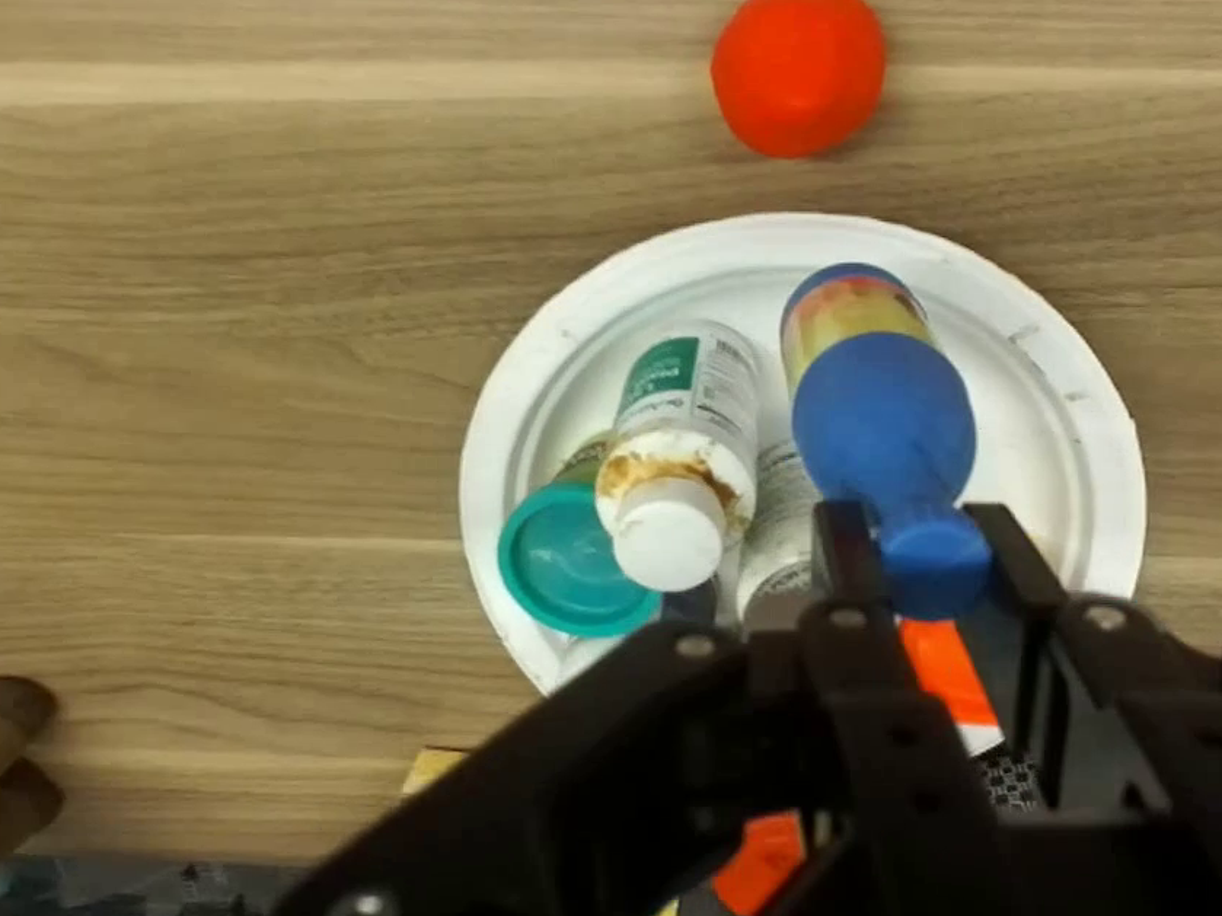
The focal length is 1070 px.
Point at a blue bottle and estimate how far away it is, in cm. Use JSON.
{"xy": [883, 420], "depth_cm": 18.3}
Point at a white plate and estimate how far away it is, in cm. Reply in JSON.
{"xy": [714, 271], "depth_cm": 30.5}
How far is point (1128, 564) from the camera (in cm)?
34.0
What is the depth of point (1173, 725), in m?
0.099
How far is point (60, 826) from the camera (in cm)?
46.3
